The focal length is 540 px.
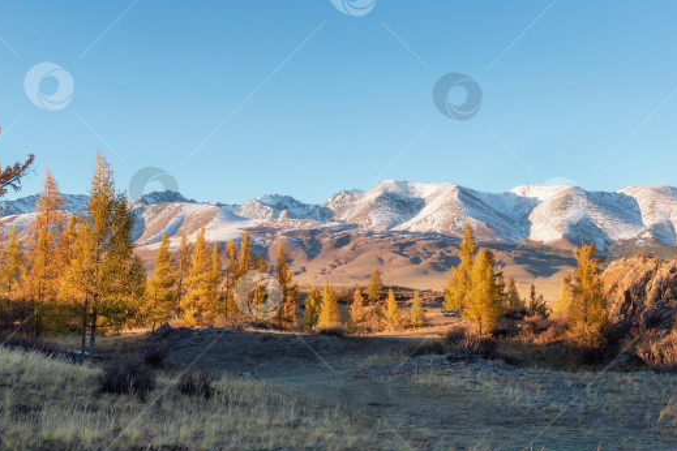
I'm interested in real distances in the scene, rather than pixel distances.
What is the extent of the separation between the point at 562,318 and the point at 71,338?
33.1 metres

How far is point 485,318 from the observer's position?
37088 mm

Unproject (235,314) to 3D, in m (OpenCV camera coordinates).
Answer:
(-10.37, 9.00, 54.10)

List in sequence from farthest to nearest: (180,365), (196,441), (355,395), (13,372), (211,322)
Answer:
(211,322)
(180,365)
(355,395)
(13,372)
(196,441)

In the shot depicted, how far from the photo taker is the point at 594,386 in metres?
18.4

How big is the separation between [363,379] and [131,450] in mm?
16146

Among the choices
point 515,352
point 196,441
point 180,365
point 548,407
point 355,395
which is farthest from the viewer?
point 515,352

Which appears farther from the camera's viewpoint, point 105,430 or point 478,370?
point 478,370

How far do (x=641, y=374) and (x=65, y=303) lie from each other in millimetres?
25993

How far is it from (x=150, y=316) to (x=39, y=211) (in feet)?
42.2

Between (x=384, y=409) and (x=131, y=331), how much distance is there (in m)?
36.7

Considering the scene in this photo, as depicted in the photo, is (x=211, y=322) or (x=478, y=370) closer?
(x=478, y=370)

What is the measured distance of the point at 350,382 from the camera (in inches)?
872

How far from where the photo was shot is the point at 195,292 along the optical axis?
4514 centimetres

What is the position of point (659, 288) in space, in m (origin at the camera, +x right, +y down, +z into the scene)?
(15.38, 3.04, 26.03)

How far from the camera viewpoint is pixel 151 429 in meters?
8.89

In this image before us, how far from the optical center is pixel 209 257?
167 feet

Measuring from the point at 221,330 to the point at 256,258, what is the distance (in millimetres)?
24914

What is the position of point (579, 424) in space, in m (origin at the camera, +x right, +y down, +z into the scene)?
(5.50, 4.54, 12.43)

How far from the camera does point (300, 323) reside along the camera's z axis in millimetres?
74092

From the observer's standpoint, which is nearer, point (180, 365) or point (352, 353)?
point (180, 365)

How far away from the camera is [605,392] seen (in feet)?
56.4

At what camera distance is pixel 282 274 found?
59.0m
